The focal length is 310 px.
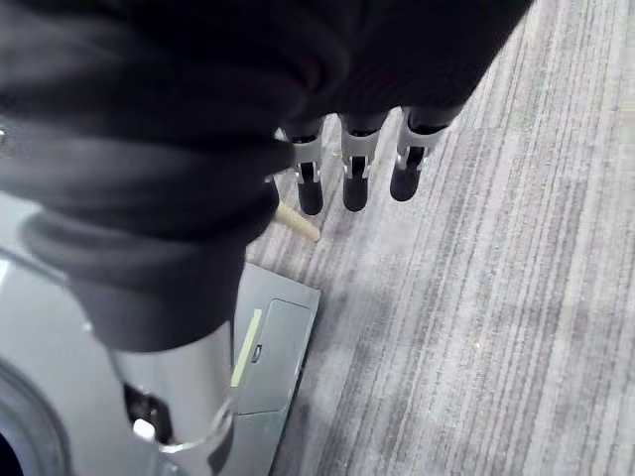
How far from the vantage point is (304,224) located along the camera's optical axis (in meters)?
0.507

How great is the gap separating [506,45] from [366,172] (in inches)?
18.34

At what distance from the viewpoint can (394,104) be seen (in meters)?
0.088

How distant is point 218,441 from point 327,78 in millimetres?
96

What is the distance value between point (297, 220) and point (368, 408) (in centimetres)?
28.2

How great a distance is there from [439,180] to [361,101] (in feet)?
1.328

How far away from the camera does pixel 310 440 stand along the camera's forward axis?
424 millimetres

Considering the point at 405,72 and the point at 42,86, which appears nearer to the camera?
the point at 42,86

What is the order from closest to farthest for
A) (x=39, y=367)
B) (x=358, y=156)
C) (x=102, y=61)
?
(x=102, y=61) < (x=358, y=156) < (x=39, y=367)

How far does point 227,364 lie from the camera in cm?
8.1

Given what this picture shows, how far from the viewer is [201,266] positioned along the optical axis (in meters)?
0.061

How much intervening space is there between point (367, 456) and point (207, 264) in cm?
40.8

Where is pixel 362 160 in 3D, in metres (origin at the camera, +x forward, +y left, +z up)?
(0.155, -0.030, 0.046)

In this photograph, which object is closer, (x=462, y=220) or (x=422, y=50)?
(x=422, y=50)

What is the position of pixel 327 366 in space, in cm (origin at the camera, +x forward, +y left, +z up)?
(44.4, -3.6, -16.1)

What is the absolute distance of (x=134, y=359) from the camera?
0.067m

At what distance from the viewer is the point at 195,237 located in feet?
0.189

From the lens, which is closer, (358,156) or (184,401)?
(184,401)

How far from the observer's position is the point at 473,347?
1.150 ft

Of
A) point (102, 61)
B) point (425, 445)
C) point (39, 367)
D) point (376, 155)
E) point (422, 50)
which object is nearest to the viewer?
point (102, 61)

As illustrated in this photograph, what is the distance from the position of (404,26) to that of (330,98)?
2.4cm

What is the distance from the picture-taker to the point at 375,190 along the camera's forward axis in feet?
1.637

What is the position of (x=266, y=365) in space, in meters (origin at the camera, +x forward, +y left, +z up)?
(0.381, 0.044, -0.137)
